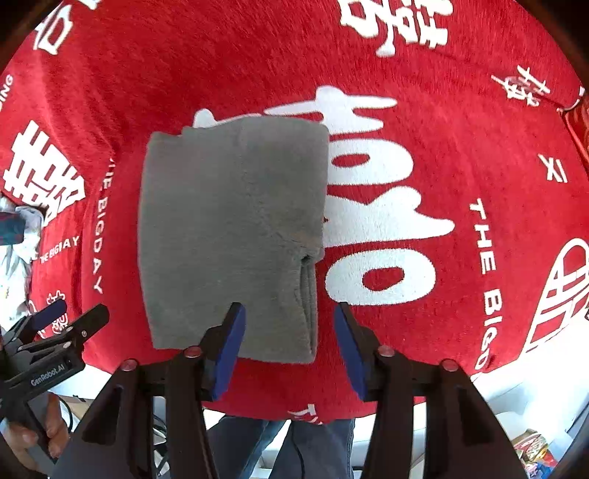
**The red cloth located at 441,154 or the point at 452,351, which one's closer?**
point at 452,351

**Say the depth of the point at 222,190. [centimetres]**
21.5

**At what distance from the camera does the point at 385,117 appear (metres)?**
0.244

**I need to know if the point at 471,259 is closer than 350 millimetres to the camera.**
Yes.

